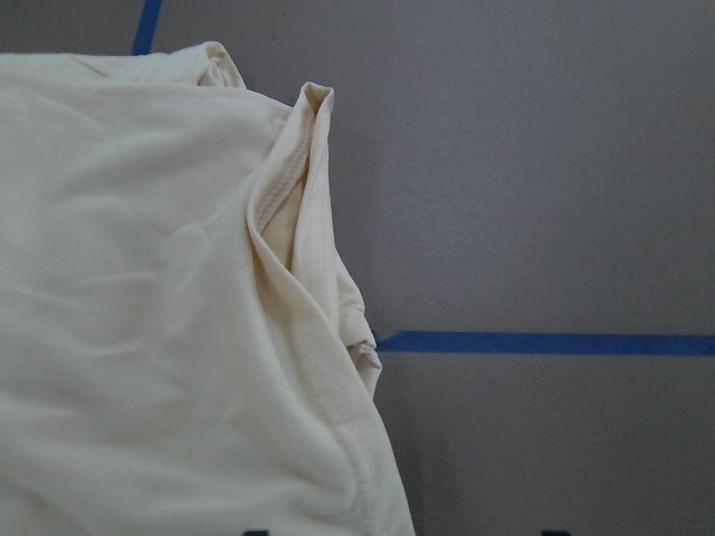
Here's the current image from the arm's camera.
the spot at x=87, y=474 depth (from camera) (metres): 0.190
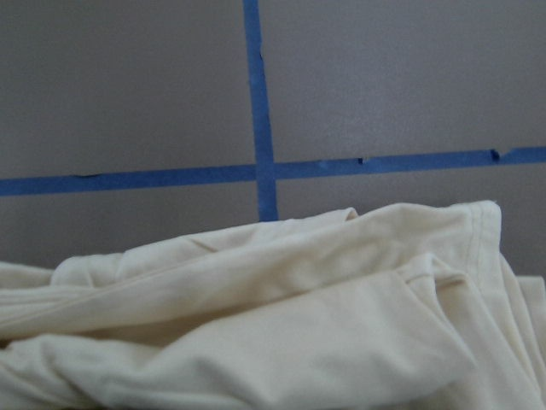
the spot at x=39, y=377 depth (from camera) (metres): 0.141
